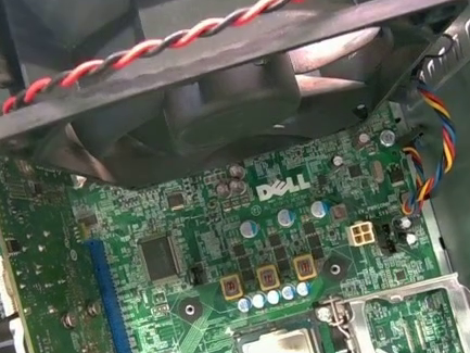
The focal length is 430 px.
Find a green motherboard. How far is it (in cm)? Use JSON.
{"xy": [224, 256], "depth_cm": 21.6}
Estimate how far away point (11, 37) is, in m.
0.083
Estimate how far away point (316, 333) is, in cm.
21.0
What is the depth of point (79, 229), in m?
0.202
